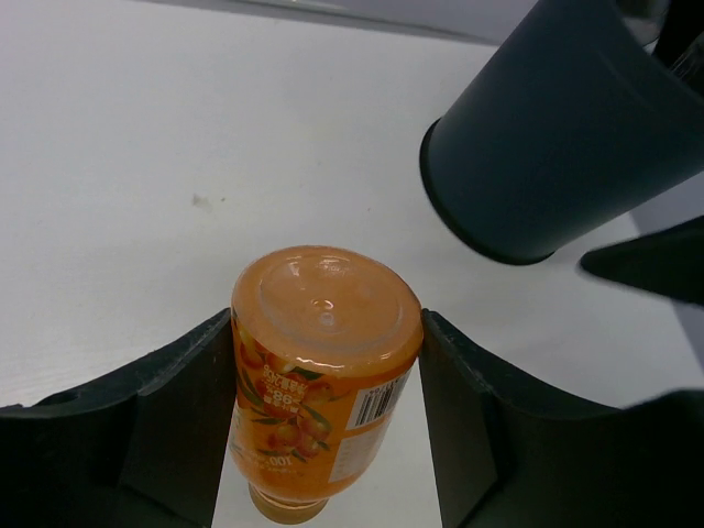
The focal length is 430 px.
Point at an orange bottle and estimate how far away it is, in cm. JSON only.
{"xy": [326, 321], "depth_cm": 12.6}
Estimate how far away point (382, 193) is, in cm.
51.1
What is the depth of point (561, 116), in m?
0.354
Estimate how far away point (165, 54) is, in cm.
47.7
